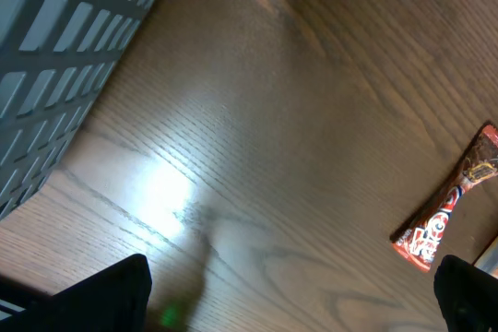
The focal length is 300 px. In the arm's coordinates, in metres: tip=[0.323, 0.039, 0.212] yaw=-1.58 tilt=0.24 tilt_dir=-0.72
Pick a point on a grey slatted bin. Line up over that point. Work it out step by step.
Grey slatted bin: at (63, 38)
Where the gripper would land: (256, 140)
Gap right in the image ≈ -0.103 m
Gap up in the image ≈ 0.078 m
Image right, in the arm's axes = (cos(yaw), sin(yaw)) = (cos(-1.58), sin(-1.58)) = (-0.009, -1.000)
Image up, in the arm's axes = (-sin(yaw), cos(yaw)) = (1.000, -0.009)
Move = gap right × image right + gap up × image up = -0.103 × (-0.009, -1.000) + 0.078 × (1.000, -0.009) = (0.079, 0.102) m
Goal = tip + move = (0.323, 0.039) + (0.079, 0.102) = (0.402, 0.141) m
Length of the move = √(0.079² + 0.102²) = 0.129 m
Lined up to begin with (within 0.02 m)? 0.129 ≥ 0.02, so no
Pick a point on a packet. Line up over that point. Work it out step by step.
Packet: at (491, 157)
Where the gripper would land: (256, 140)
Gap right in the image ≈ 0.255 m
Gap up in the image ≈ -0.019 m
Image right, in the arm's axes = (cos(yaw), sin(yaw)) = (cos(-1.58), sin(-1.58)) = (-0.009, -1.000)
Image up, in the arm's axes = (-sin(yaw), cos(yaw)) = (1.000, -0.009)
Move = gap right × image right + gap up × image up = 0.255 × (-0.009, -1.000) + (-0.019) × (1.000, -0.009) = (-0.021, -0.255) m
Goal = tip + move = (0.323, 0.039) + (-0.021, -0.255) = (0.302, -0.216) m
Length of the move = √((-0.021)² + (-0.255)²) = 0.256 m
Lined up to begin with (within 0.02 m)? 0.256 ≥ 0.02, so no
